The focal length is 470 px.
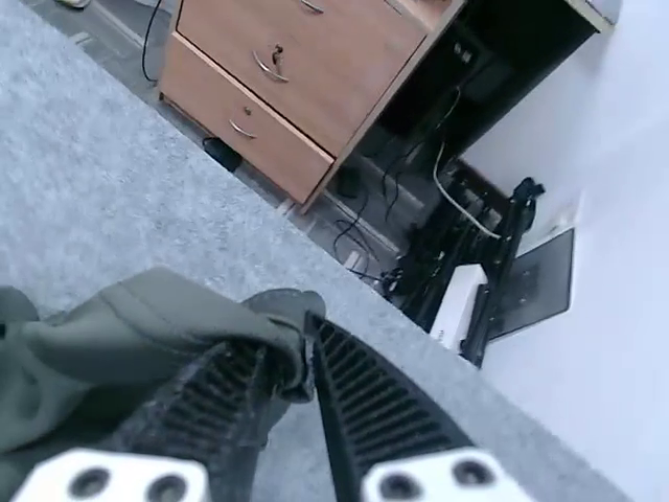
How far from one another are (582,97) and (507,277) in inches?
19.45

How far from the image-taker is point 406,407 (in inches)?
3.71

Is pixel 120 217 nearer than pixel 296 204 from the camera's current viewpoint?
Yes

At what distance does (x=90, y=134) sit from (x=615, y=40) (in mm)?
1187

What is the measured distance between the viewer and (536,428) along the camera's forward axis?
384 millimetres

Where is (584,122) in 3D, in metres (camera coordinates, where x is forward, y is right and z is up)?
(1.232, 0.658, 0.316)

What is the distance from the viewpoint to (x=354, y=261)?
1.273m

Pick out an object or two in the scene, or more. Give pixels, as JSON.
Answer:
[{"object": "olive shirt", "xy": [127, 325]}]

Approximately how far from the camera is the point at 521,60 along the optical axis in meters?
1.152

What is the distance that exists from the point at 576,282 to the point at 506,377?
0.227 meters

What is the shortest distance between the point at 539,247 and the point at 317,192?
55.7cm

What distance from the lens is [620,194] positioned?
99.2cm

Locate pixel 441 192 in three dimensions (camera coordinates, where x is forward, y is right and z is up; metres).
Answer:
(1.459, 0.343, 0.161)

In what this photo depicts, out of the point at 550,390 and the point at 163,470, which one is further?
the point at 550,390

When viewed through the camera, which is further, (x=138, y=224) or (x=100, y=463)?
(x=138, y=224)

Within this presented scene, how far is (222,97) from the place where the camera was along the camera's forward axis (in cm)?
114.9

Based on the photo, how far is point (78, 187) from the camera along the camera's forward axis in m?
0.313

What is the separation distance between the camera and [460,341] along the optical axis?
1.025 m
